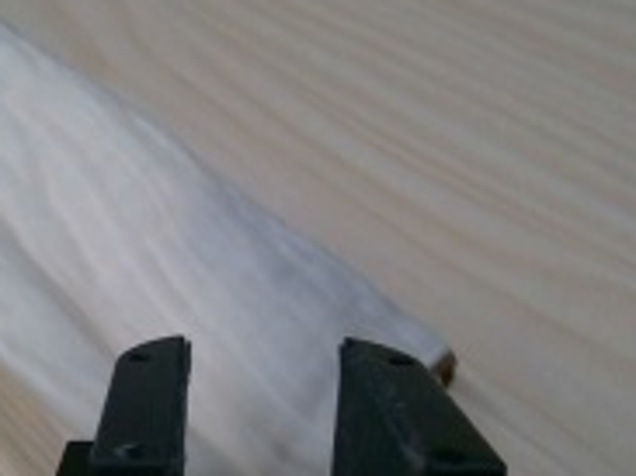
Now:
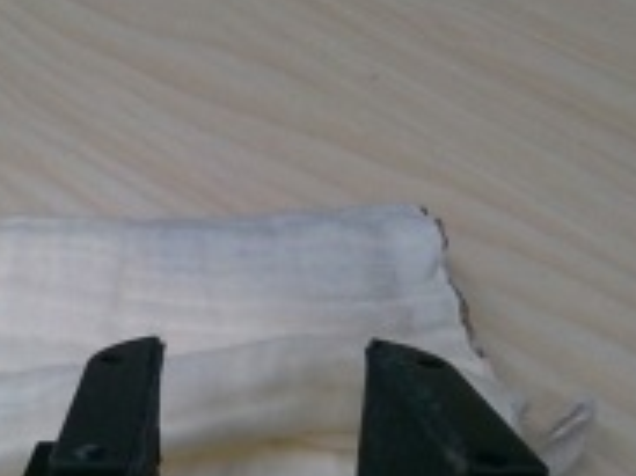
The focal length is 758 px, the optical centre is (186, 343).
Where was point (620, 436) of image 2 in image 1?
out of view
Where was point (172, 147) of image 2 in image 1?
out of view
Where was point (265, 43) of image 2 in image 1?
out of view
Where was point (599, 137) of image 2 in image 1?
out of view
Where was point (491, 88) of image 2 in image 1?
out of view
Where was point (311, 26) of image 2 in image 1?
out of view
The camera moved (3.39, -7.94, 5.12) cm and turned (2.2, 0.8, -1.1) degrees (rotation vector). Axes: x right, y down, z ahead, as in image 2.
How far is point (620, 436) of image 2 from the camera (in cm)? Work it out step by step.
Same point in image 1: out of view, so can't triangulate
Depth by eye: about 15.0 cm
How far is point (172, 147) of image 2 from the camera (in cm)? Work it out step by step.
Same point in image 1: out of view, so can't triangulate
Depth by eye: about 20.2 cm
